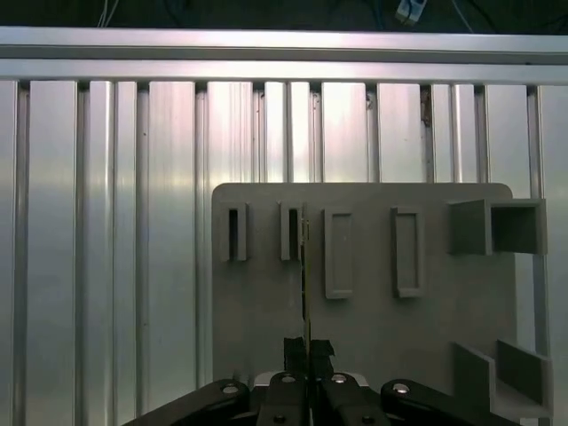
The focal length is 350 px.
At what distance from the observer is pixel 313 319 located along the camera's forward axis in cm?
23.1

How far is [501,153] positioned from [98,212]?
0.287m

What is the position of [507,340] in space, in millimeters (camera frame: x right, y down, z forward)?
(152, 83, 235)

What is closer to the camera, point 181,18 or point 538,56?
point 538,56

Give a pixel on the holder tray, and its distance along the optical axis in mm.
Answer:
(258, 311), 231 mm

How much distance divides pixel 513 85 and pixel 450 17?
109.0cm

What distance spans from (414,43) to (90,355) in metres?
0.312

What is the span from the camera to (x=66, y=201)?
23.5cm

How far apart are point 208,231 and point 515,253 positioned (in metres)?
0.217

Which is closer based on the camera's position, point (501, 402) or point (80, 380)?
point (501, 402)

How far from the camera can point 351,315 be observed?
23.3cm

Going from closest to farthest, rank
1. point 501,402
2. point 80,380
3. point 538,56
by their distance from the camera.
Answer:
point 501,402 < point 80,380 < point 538,56

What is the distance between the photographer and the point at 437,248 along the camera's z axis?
0.779ft

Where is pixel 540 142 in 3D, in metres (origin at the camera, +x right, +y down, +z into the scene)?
(0.188, -0.055, 0.253)

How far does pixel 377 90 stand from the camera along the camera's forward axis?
9.81 inches

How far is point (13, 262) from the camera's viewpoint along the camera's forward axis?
232 millimetres

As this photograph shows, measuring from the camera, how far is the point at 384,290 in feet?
0.769

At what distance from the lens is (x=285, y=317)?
23.1 centimetres
